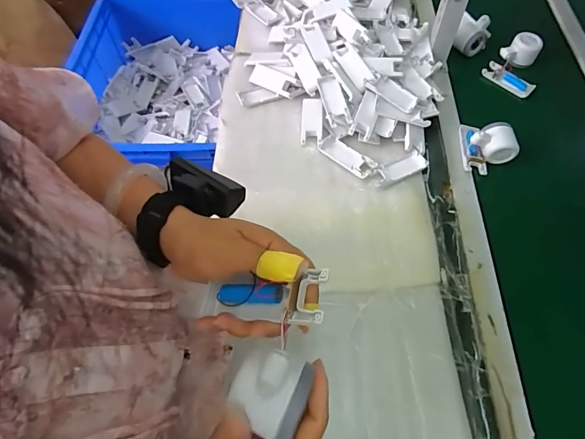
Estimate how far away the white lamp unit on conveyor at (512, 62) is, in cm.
81.7
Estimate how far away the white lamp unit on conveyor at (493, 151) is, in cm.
68.7
